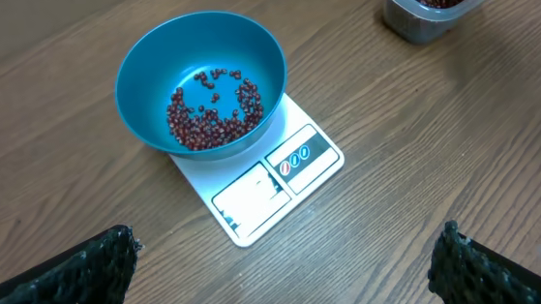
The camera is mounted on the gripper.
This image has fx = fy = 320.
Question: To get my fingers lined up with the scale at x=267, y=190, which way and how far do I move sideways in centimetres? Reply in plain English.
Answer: 2.2cm left, more or less.

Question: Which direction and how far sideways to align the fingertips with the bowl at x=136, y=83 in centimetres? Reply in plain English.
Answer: For the bowl at x=136, y=83: 15.7cm left.

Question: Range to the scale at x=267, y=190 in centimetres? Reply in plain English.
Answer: 33.8cm or so.

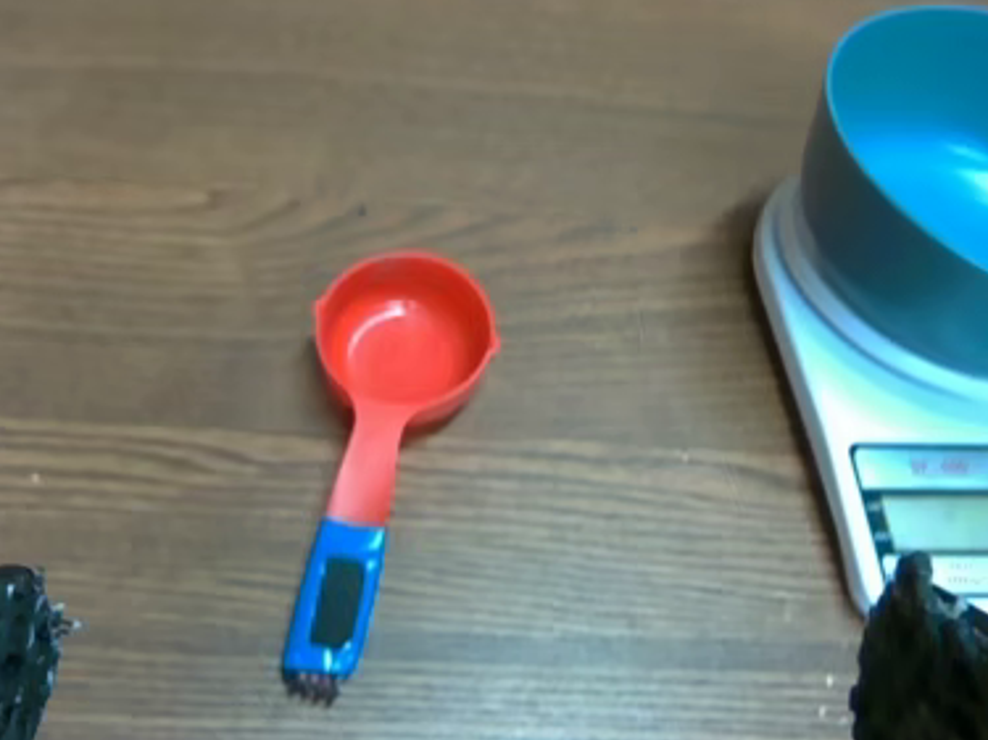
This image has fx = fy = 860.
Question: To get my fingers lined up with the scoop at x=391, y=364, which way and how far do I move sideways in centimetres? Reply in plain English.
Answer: 3.0cm left, more or less.

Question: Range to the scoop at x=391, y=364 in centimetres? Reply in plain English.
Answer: 32.5cm or so.

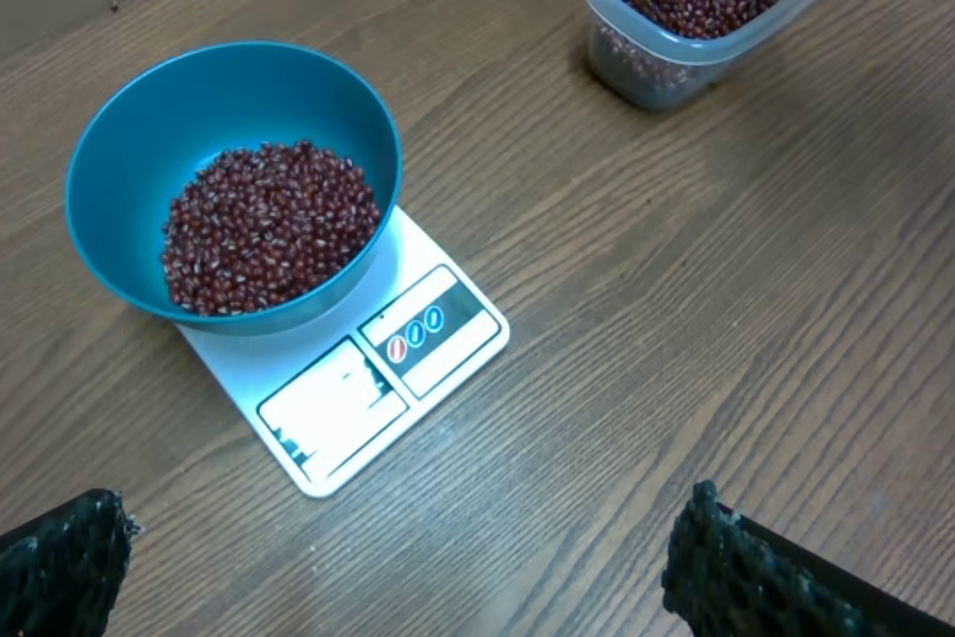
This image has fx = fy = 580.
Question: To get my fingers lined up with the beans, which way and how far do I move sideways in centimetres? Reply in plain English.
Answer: 7.7cm left, more or less.

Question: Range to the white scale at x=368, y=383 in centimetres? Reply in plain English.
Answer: 32.7cm or so.

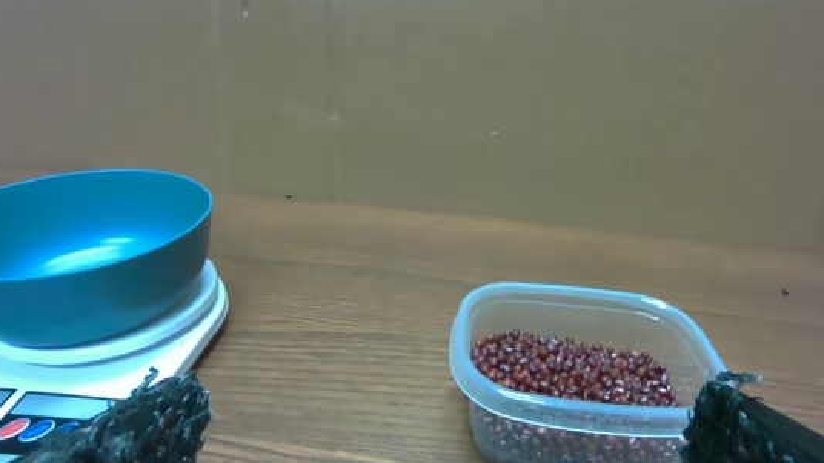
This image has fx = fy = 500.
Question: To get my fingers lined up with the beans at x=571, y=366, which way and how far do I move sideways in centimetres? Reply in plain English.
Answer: 7.6cm right, more or less.

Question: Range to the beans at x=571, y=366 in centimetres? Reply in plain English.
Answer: 32.6cm or so.

